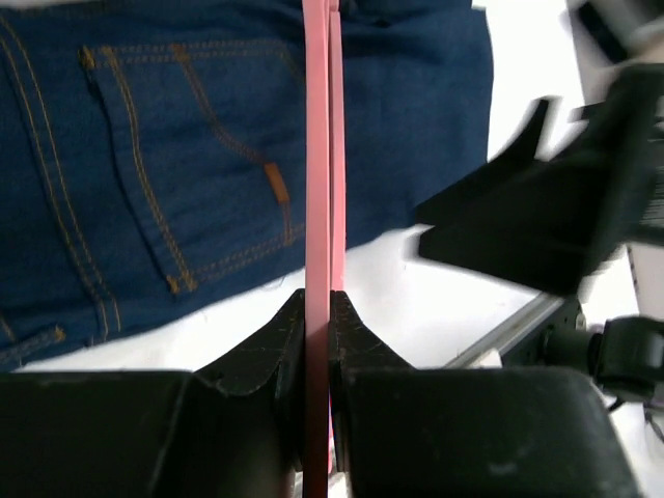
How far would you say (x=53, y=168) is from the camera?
0.681 feet

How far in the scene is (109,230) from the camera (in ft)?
0.762

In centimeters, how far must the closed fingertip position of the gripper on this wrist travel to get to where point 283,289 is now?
16.6

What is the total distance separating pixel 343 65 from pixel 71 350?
0.272m

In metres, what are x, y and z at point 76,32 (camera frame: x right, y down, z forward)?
(-0.131, -0.112, 0.203)

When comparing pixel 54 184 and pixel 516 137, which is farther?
pixel 516 137

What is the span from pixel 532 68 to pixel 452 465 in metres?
0.628

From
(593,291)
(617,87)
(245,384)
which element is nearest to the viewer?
(245,384)

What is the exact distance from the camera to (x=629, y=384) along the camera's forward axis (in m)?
0.423

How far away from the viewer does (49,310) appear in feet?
0.678

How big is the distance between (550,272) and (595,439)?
7.16 inches

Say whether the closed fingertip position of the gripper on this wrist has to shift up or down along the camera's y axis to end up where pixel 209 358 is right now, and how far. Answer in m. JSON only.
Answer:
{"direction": "down", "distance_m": 0.056}

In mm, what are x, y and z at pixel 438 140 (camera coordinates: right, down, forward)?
(98, -108, 383)

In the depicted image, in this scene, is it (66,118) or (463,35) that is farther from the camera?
(463,35)

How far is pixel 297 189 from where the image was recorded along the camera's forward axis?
0.985 ft

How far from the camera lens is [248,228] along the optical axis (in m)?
0.276

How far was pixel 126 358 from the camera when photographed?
0.251 metres

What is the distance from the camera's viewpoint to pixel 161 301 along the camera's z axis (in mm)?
241

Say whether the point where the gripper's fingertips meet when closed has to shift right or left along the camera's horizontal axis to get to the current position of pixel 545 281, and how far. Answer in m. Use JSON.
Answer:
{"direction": "right", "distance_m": 0.106}

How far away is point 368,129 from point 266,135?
100mm

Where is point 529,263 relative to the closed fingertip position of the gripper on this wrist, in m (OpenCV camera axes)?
(0.099, -0.012, 0.045)

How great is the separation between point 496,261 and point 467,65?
24.7 cm

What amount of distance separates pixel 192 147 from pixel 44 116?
0.264ft

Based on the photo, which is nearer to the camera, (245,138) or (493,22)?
(245,138)

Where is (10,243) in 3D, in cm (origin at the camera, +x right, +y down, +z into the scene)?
(-16.5, -0.6, 20.4)

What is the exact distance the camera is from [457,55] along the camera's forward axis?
14.04 inches

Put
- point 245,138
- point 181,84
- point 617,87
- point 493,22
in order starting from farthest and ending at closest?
point 493,22 → point 245,138 → point 181,84 → point 617,87
